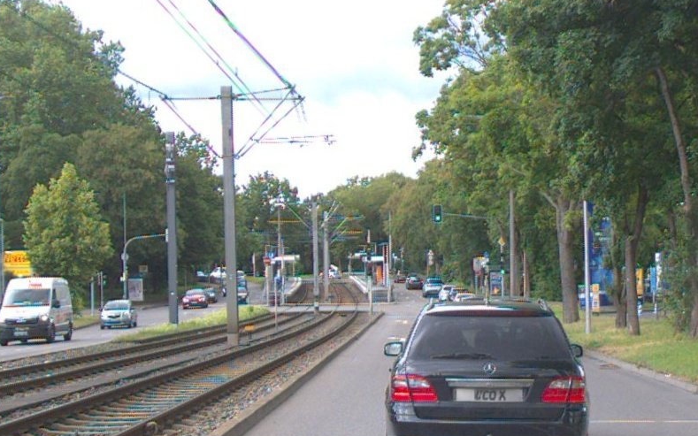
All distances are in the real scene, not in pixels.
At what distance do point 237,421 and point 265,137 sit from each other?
28566 mm

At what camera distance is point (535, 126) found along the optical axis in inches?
1549

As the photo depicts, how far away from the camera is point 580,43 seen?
898 inches

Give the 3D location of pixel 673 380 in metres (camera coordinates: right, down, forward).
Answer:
(5.82, 2.78, 25.24)

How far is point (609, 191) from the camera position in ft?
119

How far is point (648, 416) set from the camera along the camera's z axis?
18.4m

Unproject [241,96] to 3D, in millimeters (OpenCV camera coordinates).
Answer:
(-3167, -3438, 43286)

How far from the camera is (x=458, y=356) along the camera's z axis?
1143 cm

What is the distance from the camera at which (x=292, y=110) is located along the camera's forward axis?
44.2 meters

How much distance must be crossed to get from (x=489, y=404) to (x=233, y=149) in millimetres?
32759

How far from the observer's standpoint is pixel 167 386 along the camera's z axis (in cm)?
2455

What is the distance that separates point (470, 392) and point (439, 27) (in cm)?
4349

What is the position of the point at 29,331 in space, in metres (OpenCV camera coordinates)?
(-12.22, 4.17, 55.67)

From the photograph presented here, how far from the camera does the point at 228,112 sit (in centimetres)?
4356

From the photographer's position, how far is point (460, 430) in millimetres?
11333

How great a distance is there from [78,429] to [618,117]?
25017 mm
